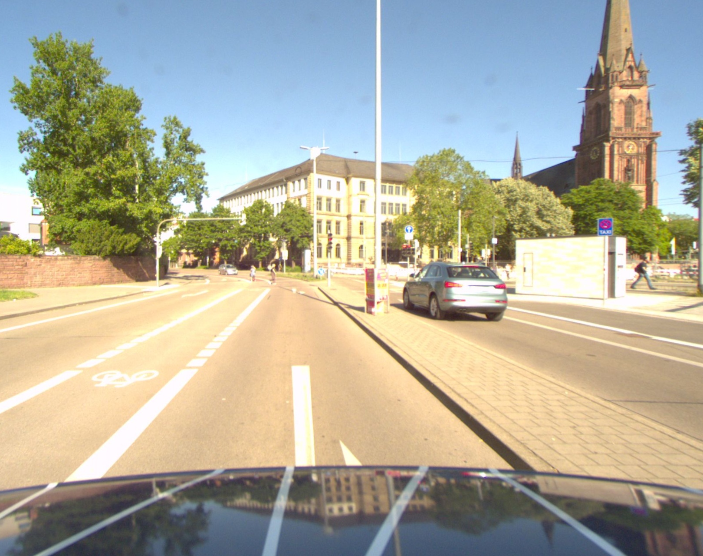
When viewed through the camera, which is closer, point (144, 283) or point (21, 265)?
point (21, 265)

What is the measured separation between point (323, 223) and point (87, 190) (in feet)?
159

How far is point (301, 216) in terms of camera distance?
67.2m

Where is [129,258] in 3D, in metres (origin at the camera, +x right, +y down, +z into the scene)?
(-19.32, -1.65, 31.54)

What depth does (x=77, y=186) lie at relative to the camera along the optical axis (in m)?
27.7

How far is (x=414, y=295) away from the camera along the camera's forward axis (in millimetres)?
12794

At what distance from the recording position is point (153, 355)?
7.17 m

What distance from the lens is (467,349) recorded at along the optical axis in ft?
25.5

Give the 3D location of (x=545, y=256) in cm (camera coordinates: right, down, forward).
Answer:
(904, -107, 2065)

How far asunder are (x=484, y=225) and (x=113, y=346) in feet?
220

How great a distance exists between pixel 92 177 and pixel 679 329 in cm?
3419

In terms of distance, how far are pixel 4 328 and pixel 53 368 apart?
21.0 ft

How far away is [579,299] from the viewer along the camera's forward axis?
19.7 m

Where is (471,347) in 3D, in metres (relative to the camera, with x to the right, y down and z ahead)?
(2.23, 1.34, 8.21)

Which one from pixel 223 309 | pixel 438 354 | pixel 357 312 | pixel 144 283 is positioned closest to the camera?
pixel 438 354

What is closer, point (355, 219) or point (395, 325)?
point (395, 325)

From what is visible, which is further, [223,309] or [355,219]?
[355,219]

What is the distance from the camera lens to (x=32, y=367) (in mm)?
6128

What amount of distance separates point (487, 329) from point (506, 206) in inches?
2383

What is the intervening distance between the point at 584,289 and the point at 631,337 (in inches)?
390

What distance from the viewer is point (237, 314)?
13094 mm

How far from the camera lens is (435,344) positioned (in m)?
7.69

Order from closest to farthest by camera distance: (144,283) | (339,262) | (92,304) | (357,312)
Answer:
(357,312)
(92,304)
(144,283)
(339,262)
